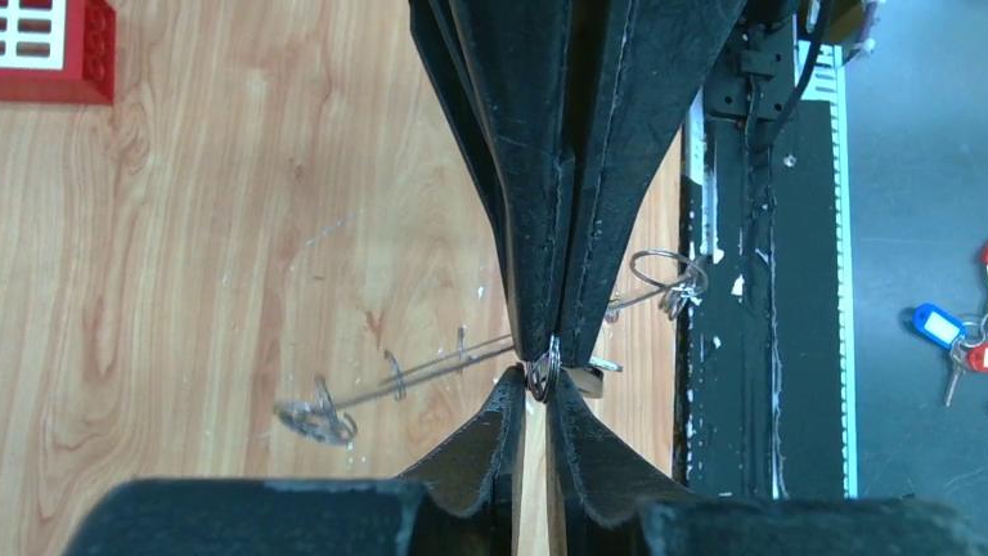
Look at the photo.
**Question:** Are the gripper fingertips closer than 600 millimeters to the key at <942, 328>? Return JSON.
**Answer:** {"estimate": true}

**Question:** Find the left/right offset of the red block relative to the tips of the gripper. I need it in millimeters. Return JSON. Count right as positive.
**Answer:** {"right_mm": -279}

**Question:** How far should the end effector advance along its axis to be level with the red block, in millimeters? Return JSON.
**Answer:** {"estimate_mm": 223}

